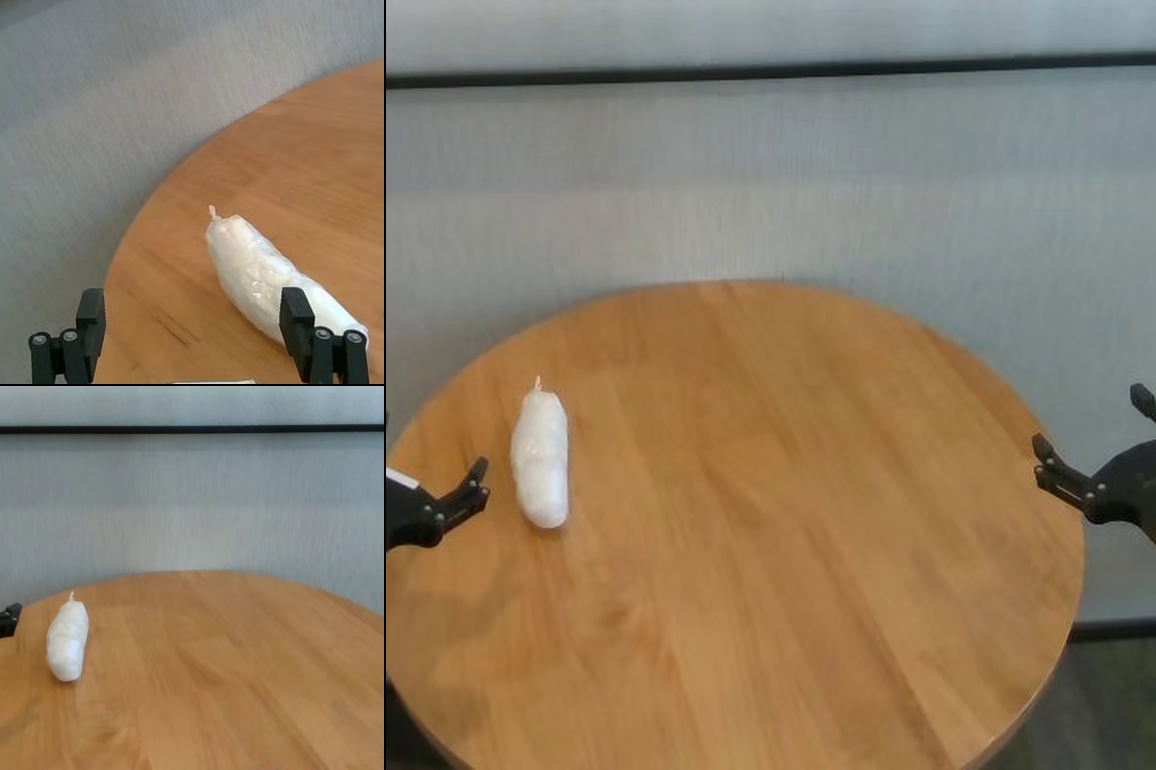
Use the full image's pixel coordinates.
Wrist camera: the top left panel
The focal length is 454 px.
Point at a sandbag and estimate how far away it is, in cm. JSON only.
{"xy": [262, 278], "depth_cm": 28.4}
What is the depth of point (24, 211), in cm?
51.3
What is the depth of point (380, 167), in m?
0.390
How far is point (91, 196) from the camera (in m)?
0.536
